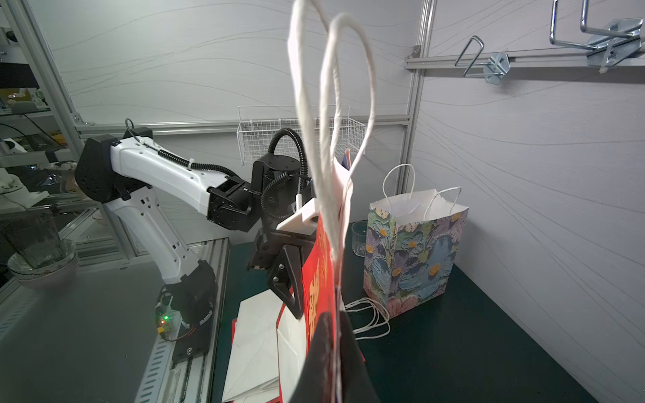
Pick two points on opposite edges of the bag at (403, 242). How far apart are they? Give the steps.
Actual span ≈ 24.1 cm
Opposite edges: (367, 232), (454, 257)
Span in the image = √((454 - 367)² + (257 - 232)²) = 91 px
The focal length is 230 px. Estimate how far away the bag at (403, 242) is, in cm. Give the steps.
Distance = focal length × actual span / span in the image = 230 × 24.1 / 91 = 60.9 cm
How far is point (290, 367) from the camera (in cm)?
6.5
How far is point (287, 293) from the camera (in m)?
0.285
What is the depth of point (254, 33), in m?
0.628
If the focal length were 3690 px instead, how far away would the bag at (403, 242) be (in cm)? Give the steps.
Distance = focal length × actual span / span in the image = 3690 × 24.1 / 91 = 977.2 cm
